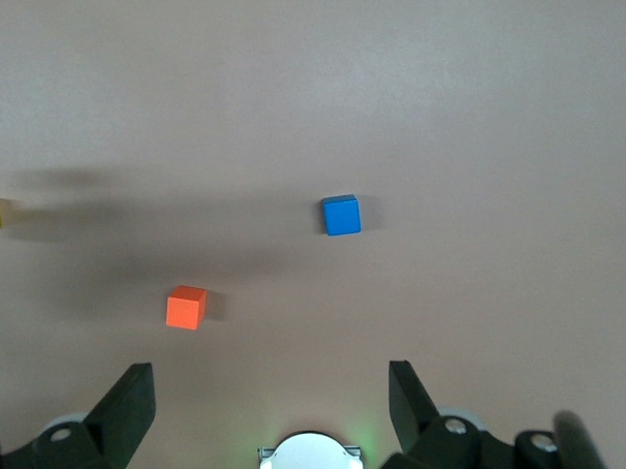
How far does the blue block lie from the point of view of this shot?
(A) 578mm
(B) 1114mm
(A) 578mm
How much lateral travel brings the tool tip in line with the blue block?
(A) 76mm left
(B) 76mm right
(B) 76mm right
Seen from my wrist camera, is the blue block above or below my line, and how far?
(A) 29mm down
(B) 29mm up
(B) 29mm up
